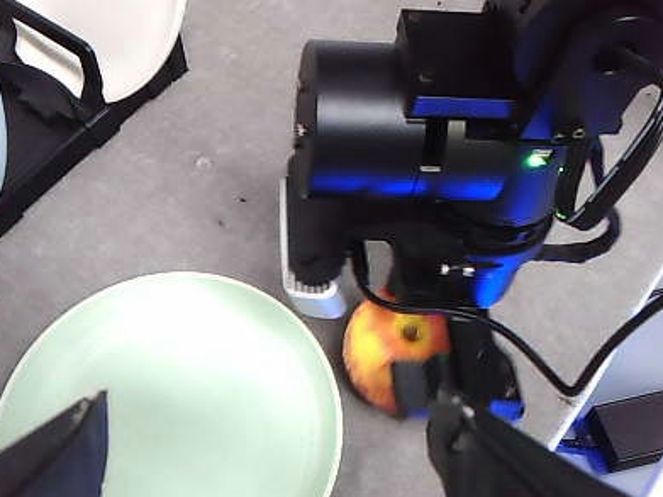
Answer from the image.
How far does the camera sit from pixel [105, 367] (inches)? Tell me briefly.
Looking through the camera, pixel [105, 367] is about 18.6 inches away.
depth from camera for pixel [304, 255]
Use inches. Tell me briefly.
The distance between the lens and pixel [304, 255] is 14.3 inches.
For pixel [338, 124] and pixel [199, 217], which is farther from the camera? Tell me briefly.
Between pixel [338, 124] and pixel [199, 217], the greater distance from the camera belongs to pixel [199, 217].
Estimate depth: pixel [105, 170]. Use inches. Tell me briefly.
From the lens, pixel [105, 170] is about 22.0 inches away.
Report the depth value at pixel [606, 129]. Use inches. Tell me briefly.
The depth of pixel [606, 129] is 11.7 inches.
